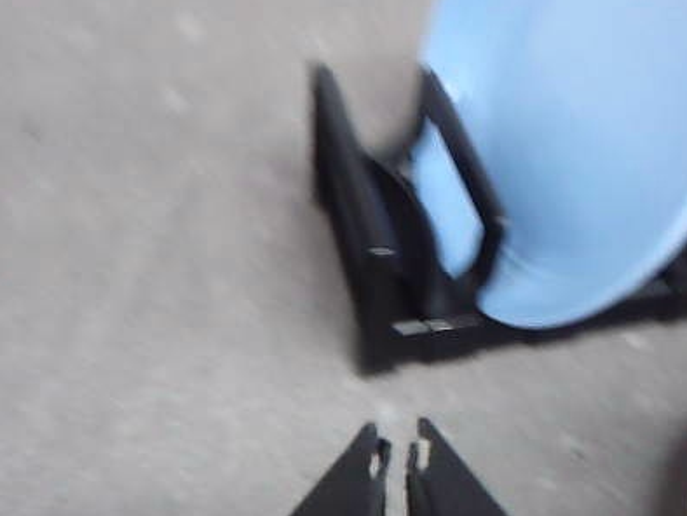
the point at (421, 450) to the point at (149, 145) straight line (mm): 368
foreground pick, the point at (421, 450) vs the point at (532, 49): point at (421, 450)
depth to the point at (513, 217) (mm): 371
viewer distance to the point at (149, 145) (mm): 450
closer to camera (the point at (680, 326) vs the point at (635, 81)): point at (635, 81)
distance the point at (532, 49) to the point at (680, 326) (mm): 152
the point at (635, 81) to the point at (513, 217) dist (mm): 87
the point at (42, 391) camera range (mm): 341
